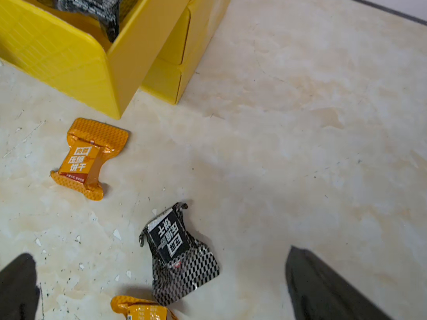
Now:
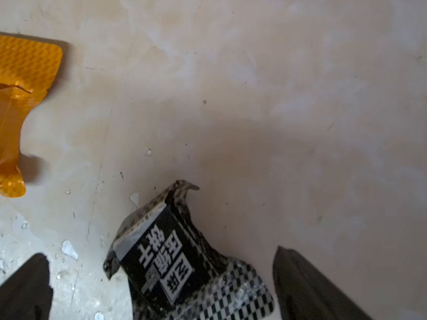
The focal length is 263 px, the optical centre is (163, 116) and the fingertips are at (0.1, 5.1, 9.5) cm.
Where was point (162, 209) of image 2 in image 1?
[170, 211]
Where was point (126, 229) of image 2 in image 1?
[150, 222]
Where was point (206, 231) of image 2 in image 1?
[189, 230]
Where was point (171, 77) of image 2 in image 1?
[177, 155]
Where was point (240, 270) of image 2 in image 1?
[205, 248]
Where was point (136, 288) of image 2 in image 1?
[155, 246]
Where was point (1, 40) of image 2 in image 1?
[98, 124]
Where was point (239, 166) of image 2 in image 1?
[207, 201]
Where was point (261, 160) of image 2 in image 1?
[217, 199]
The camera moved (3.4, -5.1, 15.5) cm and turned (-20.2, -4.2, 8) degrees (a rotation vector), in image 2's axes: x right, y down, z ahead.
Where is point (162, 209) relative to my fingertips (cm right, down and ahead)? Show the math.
In image 1: (170, 211)
Lens distortion: small
With the camera's turn undone = (170, 211) rotated by (20.2, 4.2, -8) degrees = (195, 112)
Shift in y = 112 - 209 = -97 px
Pixels from centre = 112 - 116 = -4 px
Depth = (focal length * move down - pixels from centre * move ahead) / shift = (263 * (-5.1) - (-4) * 15.5) / (-97) = (-1341.3 - (-62)) / (-97) = -1279.3 / (-97) = 13.2 cm
Right of the camera ≈ -0.1 cm
Down from the camera ≈ 4.4 cm
Offset = (right, down, depth) - fingertips = (-0.1, 4.4, 13.2) - (0.1, 5.1, 9.5) = (-0.2, -0.7, 3.7) cm
If I closed now, would that point be between the fingertips? no
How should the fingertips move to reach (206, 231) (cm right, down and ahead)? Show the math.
In image 1: (189, 230)
Lens distortion: small
With the camera's turn undone = (189, 230) rotated by (20.2, 4.2, -8) degrees = (214, 126)
Shift in y = 126 - 231 = -105 px
Pixels from centre = 126 - 116 = 10 px
Depth = (focal length * move down - pixels from centre * move ahead) / shift = (263 * (-5.1) - 10 * 15.5) / (-105) = (-1341.3 - 155) / (-105) = -1496.3 / (-105) = 14.3 cm
Right of the camera ≈ 2.3 cm
Down from the camera ≈ 5.9 cm
Offset = (right, down, depth) - fingertips = (2.3, 5.9, 14.3) - (0.1, 5.1, 9.5) = (2.2, 0.8, 4.8) cm
If I closed now, would that point be between the fingertips? no
